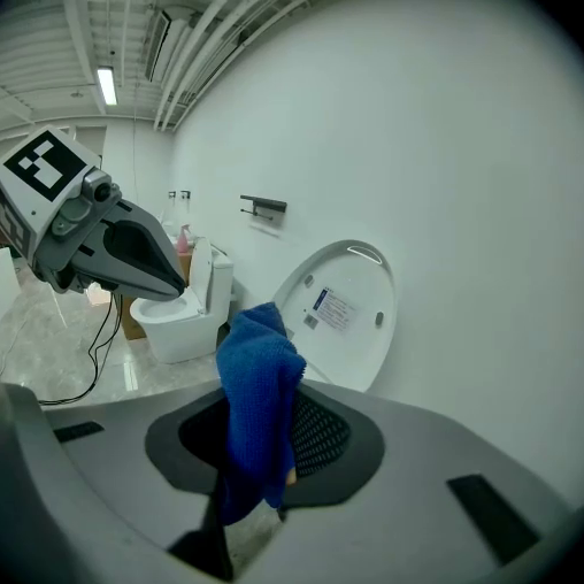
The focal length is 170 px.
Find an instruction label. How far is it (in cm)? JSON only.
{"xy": [333, 309], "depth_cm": 57.0}
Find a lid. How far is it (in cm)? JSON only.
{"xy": [200, 268], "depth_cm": 103.6}
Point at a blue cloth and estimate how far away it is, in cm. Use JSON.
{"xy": [260, 365], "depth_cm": 7.5}
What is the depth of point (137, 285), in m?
0.13
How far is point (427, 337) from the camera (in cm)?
41.7
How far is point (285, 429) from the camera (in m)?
0.07
